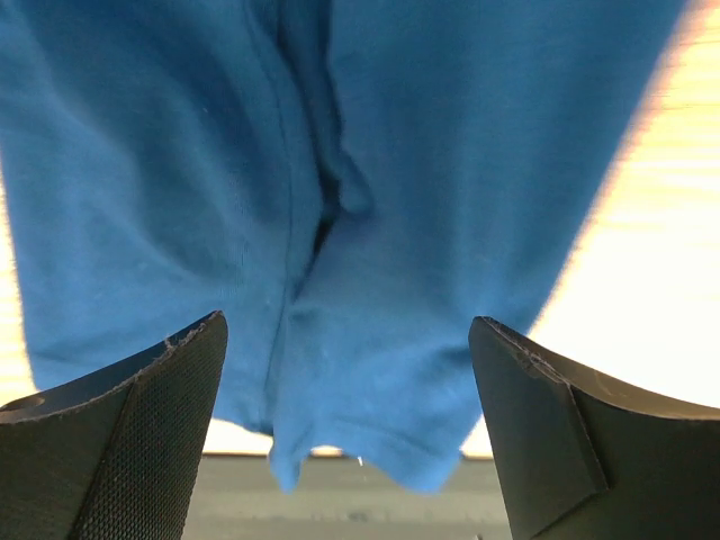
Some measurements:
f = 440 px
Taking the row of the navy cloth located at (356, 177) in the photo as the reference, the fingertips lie below it.
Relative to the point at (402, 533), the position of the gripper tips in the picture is higher.
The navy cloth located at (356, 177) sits 5.0 centimeters from the gripper's fingertips.
